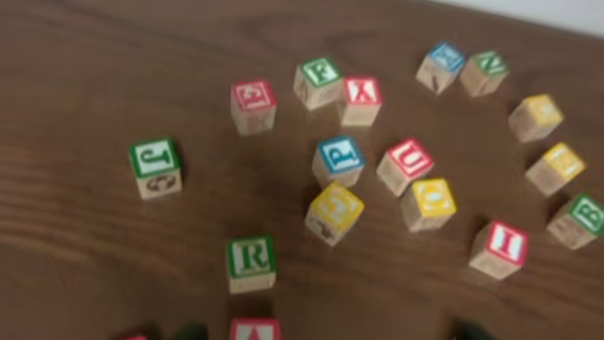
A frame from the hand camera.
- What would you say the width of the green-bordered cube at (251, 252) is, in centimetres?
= 3.0
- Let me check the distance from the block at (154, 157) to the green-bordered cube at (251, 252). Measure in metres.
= 0.099
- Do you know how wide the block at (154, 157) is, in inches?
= 1.2
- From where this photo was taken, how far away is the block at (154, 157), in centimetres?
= 33.4
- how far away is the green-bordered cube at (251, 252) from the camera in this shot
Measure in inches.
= 12.4
